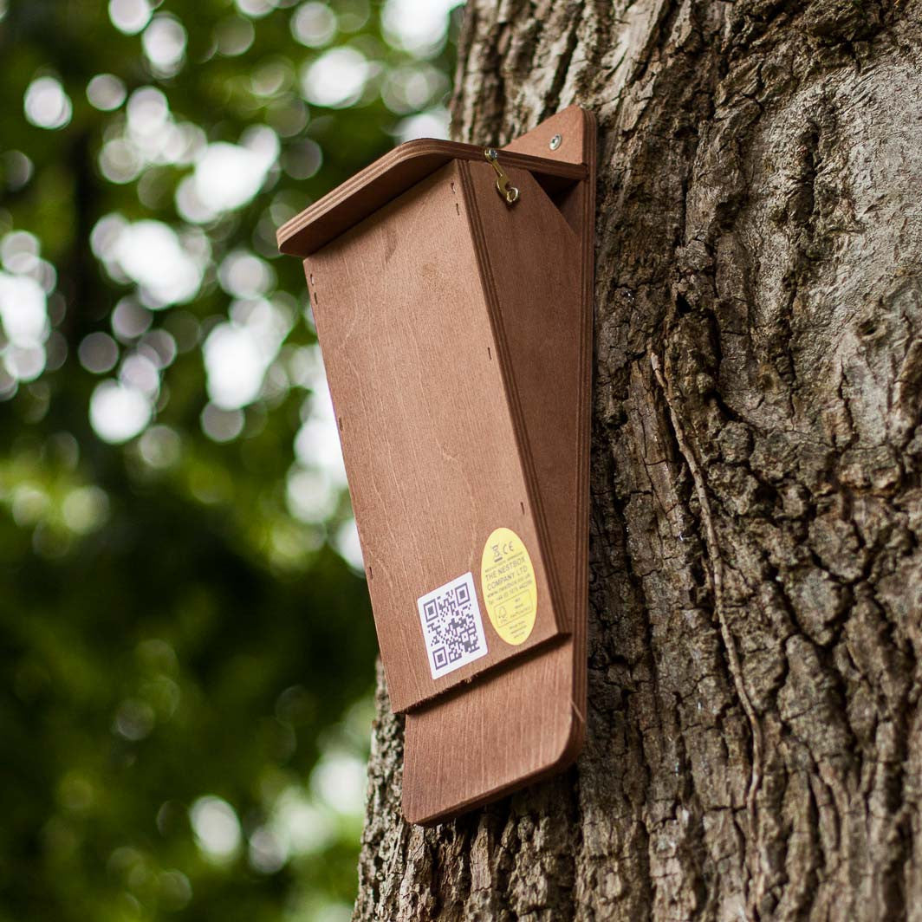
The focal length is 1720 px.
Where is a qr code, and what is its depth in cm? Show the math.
Position in the image: (451, 626)
Edge pixels: (451, 672), (454, 579)
Size in pixels = sqrt((454 - 451)**2 + (672 - 579)**2) = 93 px
True size ~ 5.0 cm
Depth = focal length * true size / size in pixels = 1720 * 5.0 / 93 = 92.5 cm
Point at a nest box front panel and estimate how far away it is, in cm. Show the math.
Position in the image: (431, 445)
Edge pixels: (393, 202), (467, 678)
Size in pixels = sqrt((467 - 393)**2 + (678 - 202)**2) = 482 px
True size ~ 26.8 cm
Depth = focal length * true size / size in pixels = 1720 * 26.8 / 482 = 95.6 cm
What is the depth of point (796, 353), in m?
0.951
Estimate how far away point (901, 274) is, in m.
0.944
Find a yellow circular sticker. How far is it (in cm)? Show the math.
Position in the image: (509, 586)
Edge pixels: (501, 529), (516, 646)
Size in pixels = sqrt((516 - 501)**2 + (646 - 529)**2) = 118 px
True size ~ 6.2 cm
Depth = focal length * true size / size in pixels = 1720 * 6.2 / 118 = 90.4 cm
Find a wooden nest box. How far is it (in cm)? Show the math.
Position in the image: (466, 444)
Edge pixels: (450, 145), (483, 797)
Size in pixels = sqrt((483 - 450)**2 + (797 - 145)**2) = 653 px
True size ~ 36.2 cm
Depth = focal length * true size / size in pixels = 1720 * 36.2 / 653 = 95.4 cm
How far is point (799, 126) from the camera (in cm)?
101.0
